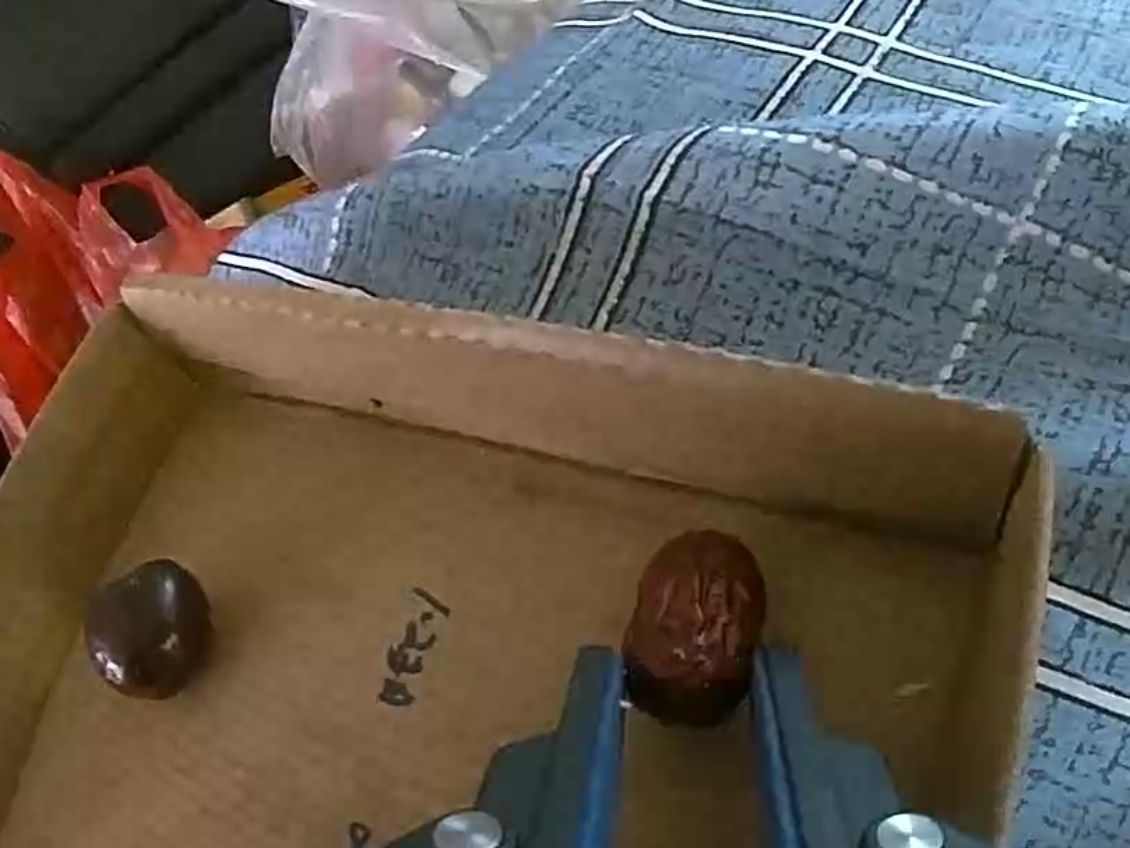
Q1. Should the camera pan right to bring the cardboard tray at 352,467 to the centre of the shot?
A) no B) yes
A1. A

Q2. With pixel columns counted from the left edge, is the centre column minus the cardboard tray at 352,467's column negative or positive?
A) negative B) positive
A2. B

